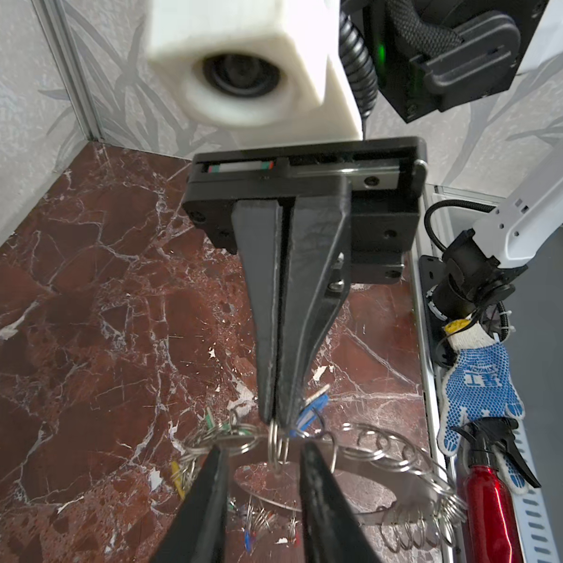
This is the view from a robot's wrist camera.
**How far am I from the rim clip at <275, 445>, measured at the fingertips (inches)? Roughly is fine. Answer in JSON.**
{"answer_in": 1}

